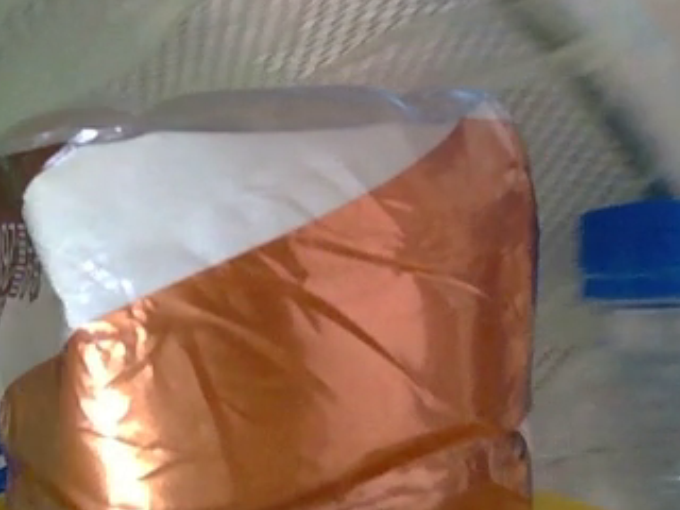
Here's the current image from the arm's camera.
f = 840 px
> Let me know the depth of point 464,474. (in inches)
2.6 inches.
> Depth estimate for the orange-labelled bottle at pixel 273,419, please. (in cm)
6.2 centimetres.
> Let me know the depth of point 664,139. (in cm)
17.1 centimetres.
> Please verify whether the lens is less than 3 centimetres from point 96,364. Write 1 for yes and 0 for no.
0
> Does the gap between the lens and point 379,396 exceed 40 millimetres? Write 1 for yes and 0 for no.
1
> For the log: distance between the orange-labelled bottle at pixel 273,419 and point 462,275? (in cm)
1.9 centimetres.
